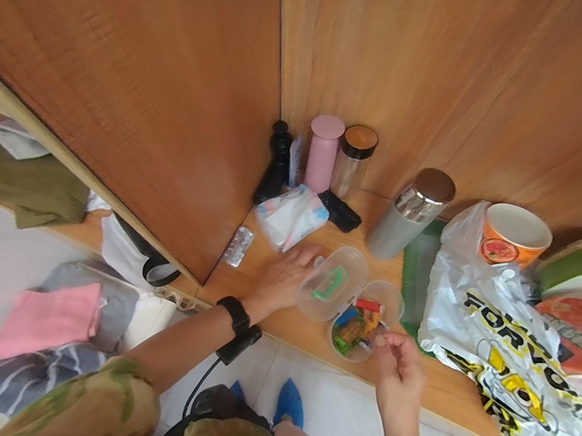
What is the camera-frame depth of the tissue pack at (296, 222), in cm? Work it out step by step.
Edges: (263, 233), (317, 195)
True size across the view ~ 13.6 cm
Size in the image = sqrt((317 - 263)**2 + (233 - 195)**2) = 66 px
Focal length ~ 250 px
Distance from the camera = focal length * true size / size in the image = 250 * 13.6 / 66 = 51.5 cm
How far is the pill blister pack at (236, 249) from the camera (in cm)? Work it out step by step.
Edges: (248, 228), (227, 264)
True size across the view ~ 8.7 cm
Size in the image = sqrt((248 - 227)**2 + (264 - 228)**2) = 42 px
Distance from the camera = focal length * true size / size in the image = 250 * 8.7 / 42 = 51.8 cm
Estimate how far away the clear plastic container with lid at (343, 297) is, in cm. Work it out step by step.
Edges: (316, 258), (387, 329)
True size across the view ~ 17.7 cm
Size in the image = sqrt((387 - 316)**2 + (329 - 258)**2) = 100 px
Distance from the camera = focal length * true size / size in the image = 250 * 17.7 / 100 = 44.2 cm
